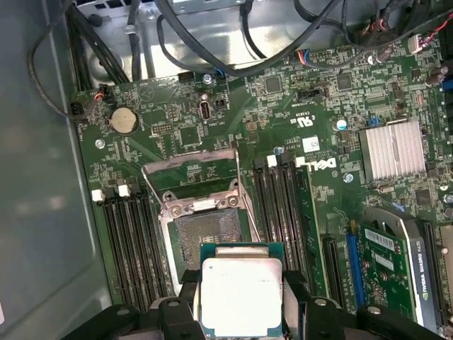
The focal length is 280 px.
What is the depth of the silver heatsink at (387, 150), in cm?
22.0
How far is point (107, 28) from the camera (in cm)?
24.0
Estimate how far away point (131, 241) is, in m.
0.231
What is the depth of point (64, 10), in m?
0.213
